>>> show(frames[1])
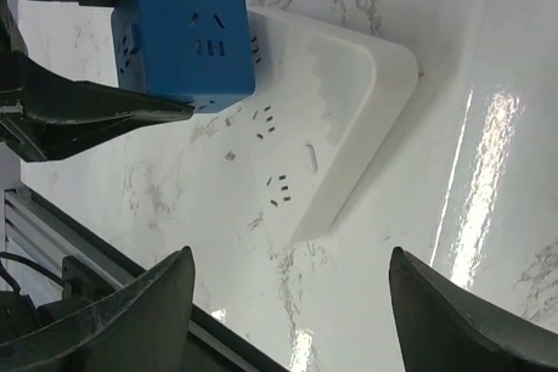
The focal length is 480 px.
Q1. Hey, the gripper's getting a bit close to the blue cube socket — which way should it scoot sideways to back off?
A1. right

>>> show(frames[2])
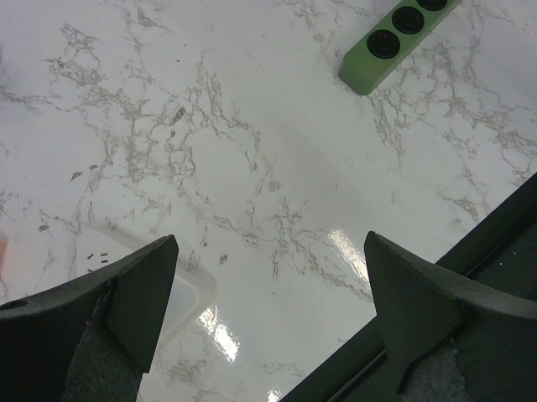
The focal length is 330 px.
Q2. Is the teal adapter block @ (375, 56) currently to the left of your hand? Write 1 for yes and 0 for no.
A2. 0

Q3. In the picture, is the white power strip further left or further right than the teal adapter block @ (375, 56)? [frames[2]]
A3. left

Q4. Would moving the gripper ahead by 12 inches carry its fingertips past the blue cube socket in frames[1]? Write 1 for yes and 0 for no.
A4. 1

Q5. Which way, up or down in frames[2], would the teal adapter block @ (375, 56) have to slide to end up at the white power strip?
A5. down

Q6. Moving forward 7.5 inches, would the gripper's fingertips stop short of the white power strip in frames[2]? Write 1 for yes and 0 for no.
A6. 0

